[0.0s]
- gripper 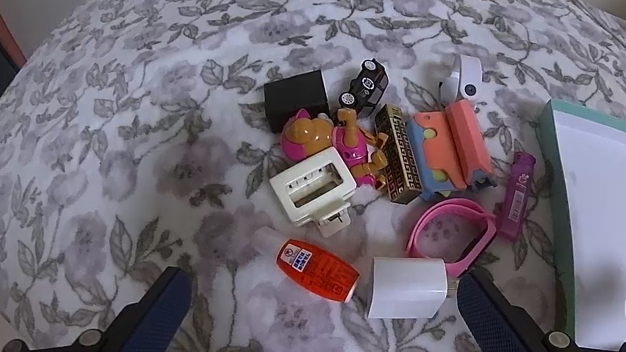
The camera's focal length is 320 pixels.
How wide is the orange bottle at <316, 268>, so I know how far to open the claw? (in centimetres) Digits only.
2.6
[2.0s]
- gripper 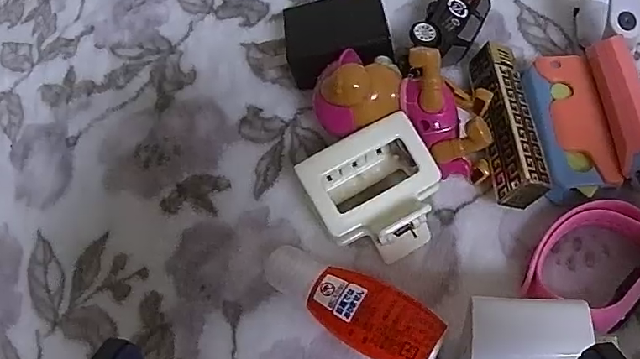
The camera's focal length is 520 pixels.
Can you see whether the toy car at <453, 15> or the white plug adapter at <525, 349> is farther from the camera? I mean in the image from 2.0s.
toy car
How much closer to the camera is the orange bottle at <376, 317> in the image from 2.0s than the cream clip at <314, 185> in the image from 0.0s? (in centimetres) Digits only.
3.4
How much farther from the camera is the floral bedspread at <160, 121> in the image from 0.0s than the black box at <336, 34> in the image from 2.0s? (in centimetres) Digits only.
5.0
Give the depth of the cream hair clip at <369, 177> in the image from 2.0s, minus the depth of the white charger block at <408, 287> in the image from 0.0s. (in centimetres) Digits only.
4.6
